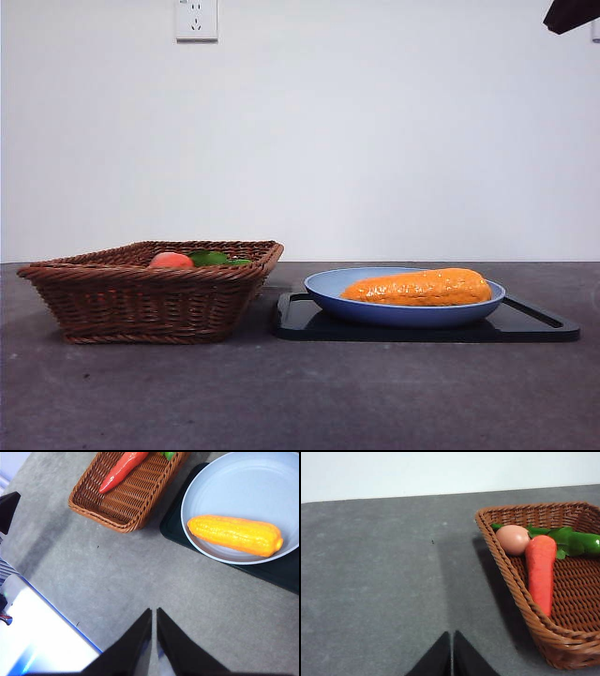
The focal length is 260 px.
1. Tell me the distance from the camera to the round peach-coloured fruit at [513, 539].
The round peach-coloured fruit at [513, 539] sits about 0.376 m away.
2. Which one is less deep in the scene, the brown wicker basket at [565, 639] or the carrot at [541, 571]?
The brown wicker basket is the nearer one.
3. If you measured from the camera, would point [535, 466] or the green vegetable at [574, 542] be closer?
Closer: the green vegetable at [574, 542]
